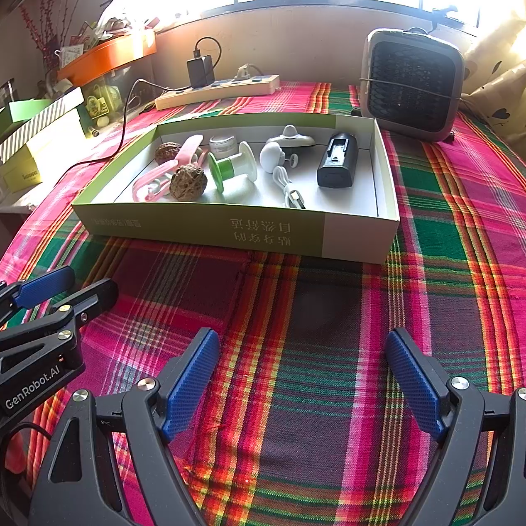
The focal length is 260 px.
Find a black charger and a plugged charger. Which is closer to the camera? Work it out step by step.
Black charger: at (338, 161), depth ≈ 17.8 cm
Plugged charger: at (200, 71), depth ≈ 35.5 cm
Comparison: 17.8 < 35.5
Closer to the camera: black charger
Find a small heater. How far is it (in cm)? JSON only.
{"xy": [412, 84], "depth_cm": 20.6}
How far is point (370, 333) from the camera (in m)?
0.12
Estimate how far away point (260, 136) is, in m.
0.23
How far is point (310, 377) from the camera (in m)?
0.11
